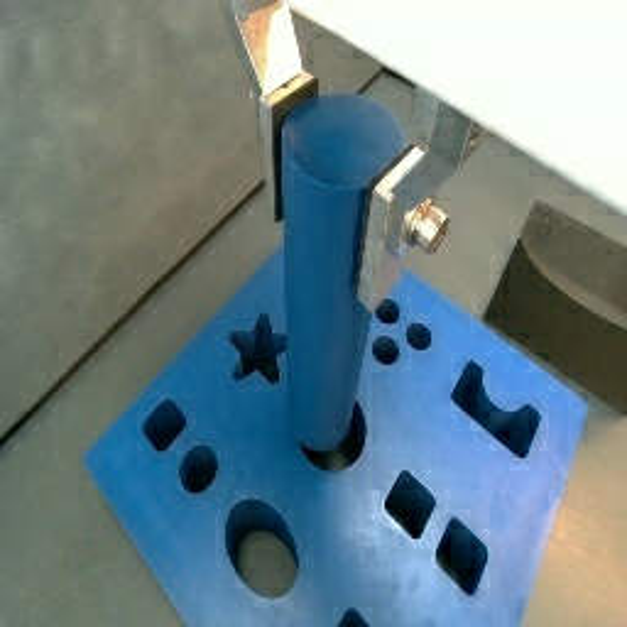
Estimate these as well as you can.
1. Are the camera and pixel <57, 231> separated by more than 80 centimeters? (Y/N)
N
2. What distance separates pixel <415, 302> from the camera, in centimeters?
I'd say 28 centimeters.
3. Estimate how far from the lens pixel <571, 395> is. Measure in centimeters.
The camera is 25 centimeters from pixel <571, 395>.
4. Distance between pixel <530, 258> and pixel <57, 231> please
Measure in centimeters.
About 37 centimeters, straight-line.
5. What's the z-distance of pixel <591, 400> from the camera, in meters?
About 0.30 meters from the camera.
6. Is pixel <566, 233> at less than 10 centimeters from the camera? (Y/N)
N
